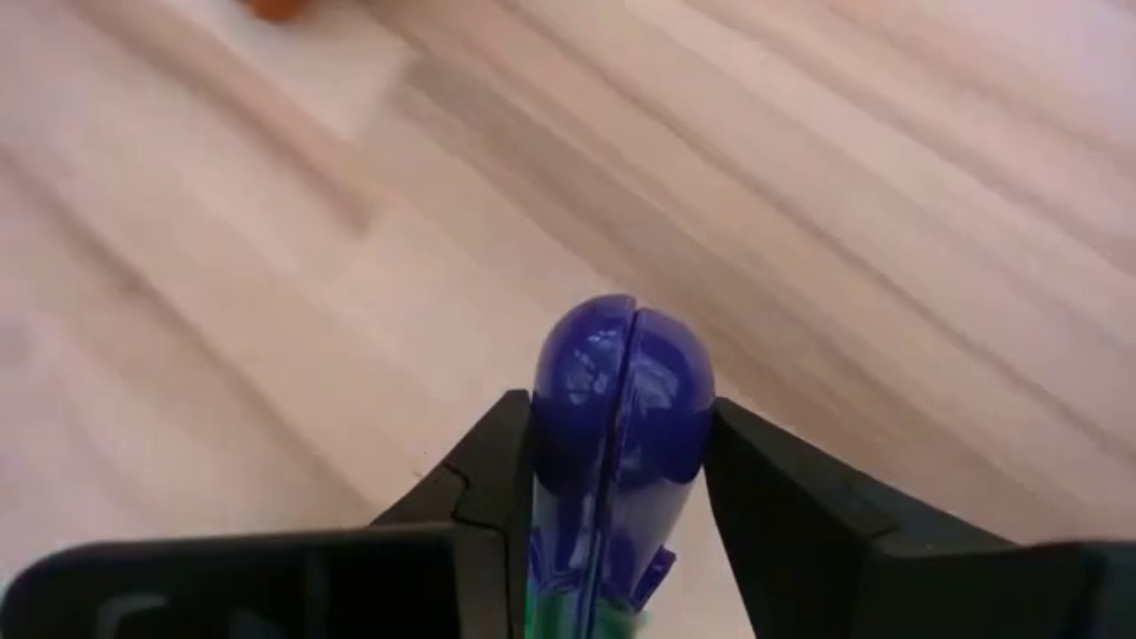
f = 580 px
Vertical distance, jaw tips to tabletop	0.07 m
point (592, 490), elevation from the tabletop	0.09 m
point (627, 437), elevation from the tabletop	0.09 m
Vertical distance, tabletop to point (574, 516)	0.09 m
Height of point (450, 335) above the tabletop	0.00 m
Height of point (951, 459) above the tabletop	0.00 m
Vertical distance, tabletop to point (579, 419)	0.10 m
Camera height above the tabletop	0.18 m
